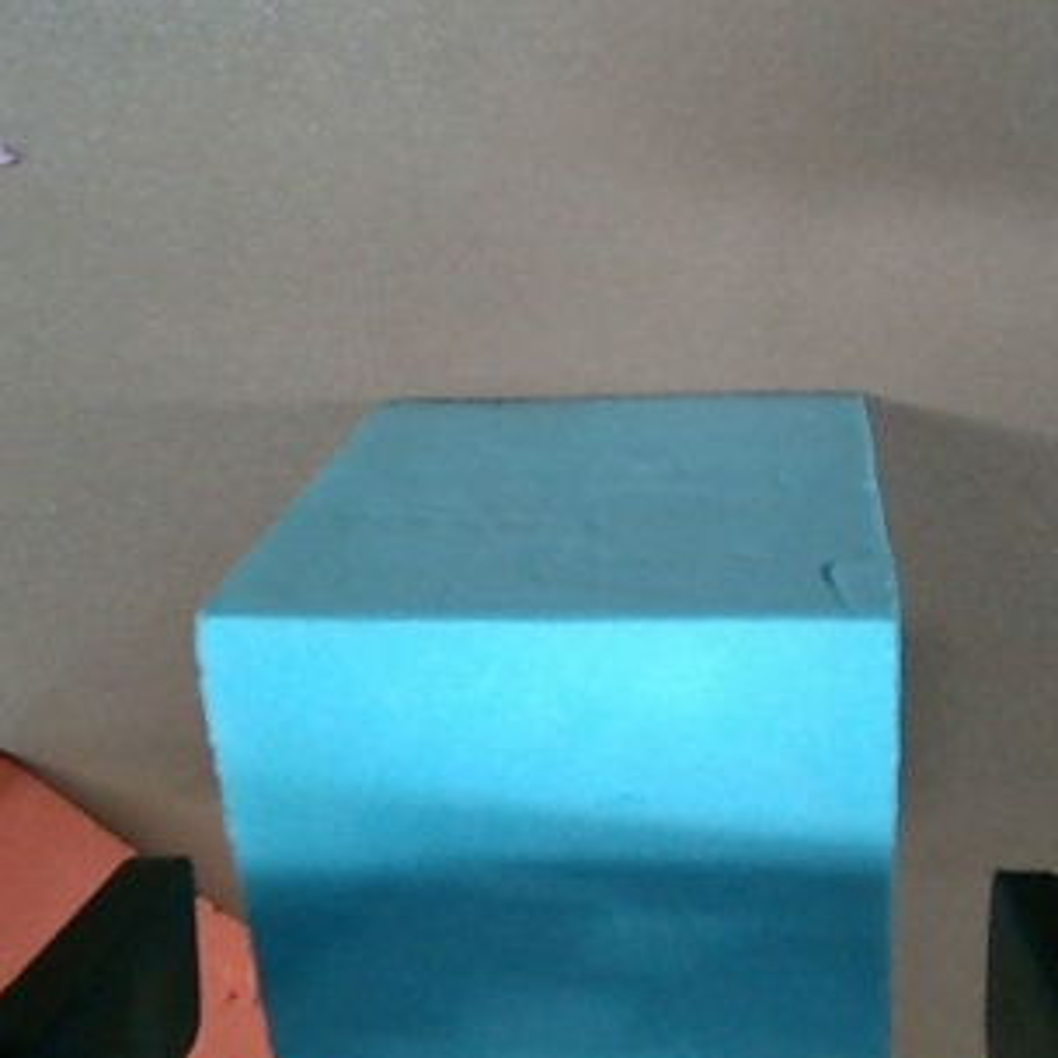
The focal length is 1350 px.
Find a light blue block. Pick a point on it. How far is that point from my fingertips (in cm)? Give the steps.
Where the fingertips would meet: pixel (594, 939), depth ≈ 16.4 cm
Light blue block: pixel (555, 659), depth ≈ 11.7 cm
Ahead = object depth - fingertip depth = 11.7 - 16.4 = -4.7 cm
Right of the fingertips ≈ 0.0 cm
Down from the fingertips ≈ -4.2 cm
Distance = √(ahead² + right² + down²) = √((-4.7)² + 0.0² + (-4.2)²) = 6.3 cm
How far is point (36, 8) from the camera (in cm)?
16.0
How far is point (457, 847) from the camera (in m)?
0.12
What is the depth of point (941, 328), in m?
0.16
